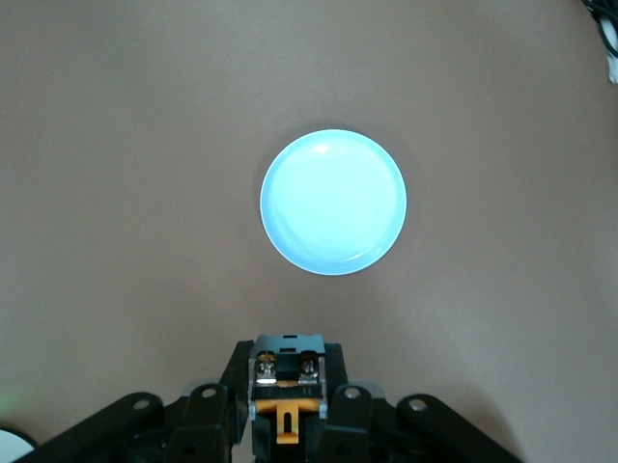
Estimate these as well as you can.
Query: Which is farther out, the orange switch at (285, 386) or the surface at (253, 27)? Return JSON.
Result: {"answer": "surface at (253, 27)"}
